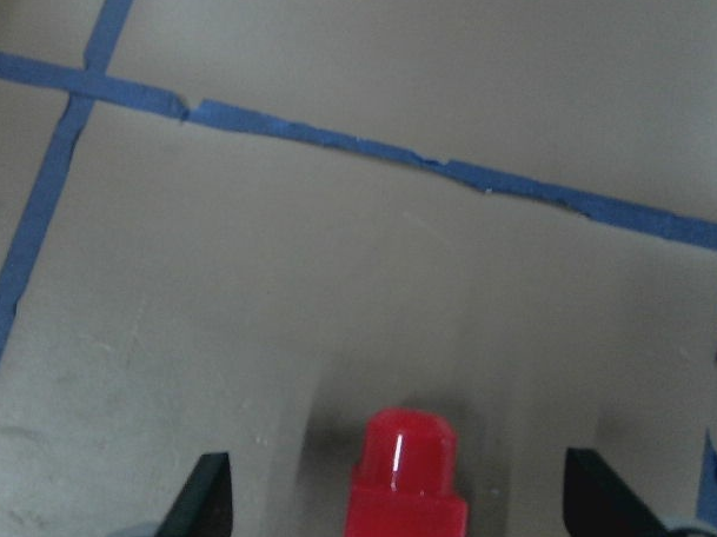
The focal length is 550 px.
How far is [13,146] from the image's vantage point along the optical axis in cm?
19.2

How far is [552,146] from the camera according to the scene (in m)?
0.195

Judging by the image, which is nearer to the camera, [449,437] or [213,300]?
[449,437]

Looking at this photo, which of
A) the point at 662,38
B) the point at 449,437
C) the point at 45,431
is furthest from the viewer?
the point at 662,38

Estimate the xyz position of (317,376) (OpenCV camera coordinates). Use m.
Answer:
(-0.014, 0.036, 0.181)

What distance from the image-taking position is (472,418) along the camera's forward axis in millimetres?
179

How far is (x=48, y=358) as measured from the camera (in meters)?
0.180

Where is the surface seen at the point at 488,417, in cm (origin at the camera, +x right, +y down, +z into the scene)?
(4.2, 4.9, 17.9)

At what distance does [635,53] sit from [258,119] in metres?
0.140

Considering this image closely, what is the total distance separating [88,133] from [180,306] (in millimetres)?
71

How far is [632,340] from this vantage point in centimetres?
18.4

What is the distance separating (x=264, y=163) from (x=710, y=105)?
162 millimetres

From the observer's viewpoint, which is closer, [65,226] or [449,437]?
[449,437]

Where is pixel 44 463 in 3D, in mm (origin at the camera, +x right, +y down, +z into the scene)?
(-101, 63, 175)

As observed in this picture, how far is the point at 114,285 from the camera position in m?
0.184

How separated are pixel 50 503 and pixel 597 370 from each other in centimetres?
18.2

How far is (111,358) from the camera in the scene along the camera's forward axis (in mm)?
180

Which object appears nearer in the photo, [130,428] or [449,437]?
[449,437]

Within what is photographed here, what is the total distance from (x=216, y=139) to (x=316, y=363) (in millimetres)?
86

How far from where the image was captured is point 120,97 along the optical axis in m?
0.195

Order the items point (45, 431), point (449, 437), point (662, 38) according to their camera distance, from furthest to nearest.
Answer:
point (662, 38) > point (45, 431) > point (449, 437)

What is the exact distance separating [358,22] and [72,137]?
111mm

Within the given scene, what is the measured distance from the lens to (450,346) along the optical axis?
18.3cm
